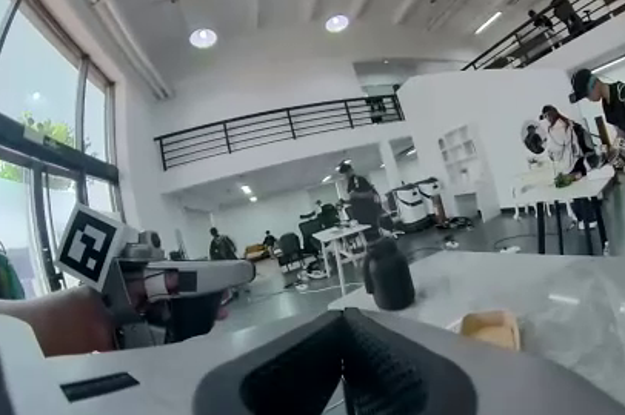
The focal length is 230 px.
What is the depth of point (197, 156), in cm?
445.6
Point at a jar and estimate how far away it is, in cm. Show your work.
Position in the image: (390, 272)
Edges: (364, 280), (408, 269)
Span in the image = √((408 − 364)² + (280 − 269)²) = 45 px
Actual span ≈ 13.7 cm
Depth = focal length × actual span / span in the image = 230 × 13.7 / 45 = 70.0 cm
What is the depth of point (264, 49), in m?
5.003
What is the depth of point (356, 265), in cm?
373.7
